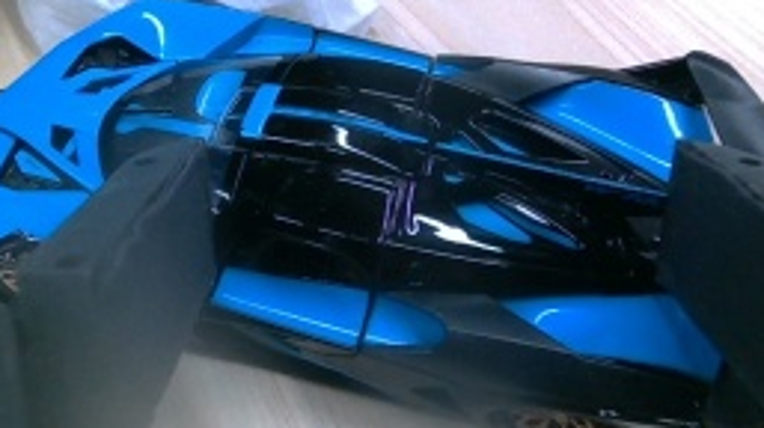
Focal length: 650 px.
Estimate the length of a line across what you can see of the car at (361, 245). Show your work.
True size ≈ 6.0 cm
Edges: (343, 373), (389, 47)
Size in the image = √((389 - 343)² + (373 - 47)²) = 329 px
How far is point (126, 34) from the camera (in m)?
0.13
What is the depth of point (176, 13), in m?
0.14
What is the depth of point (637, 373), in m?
0.09
